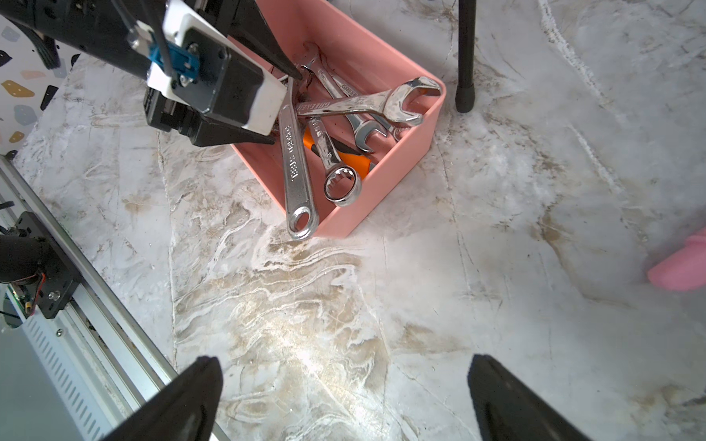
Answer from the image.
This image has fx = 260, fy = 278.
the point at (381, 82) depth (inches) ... 10.6
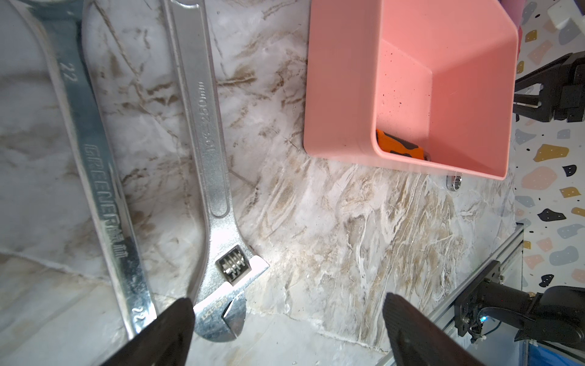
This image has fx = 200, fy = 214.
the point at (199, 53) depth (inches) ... 5.4
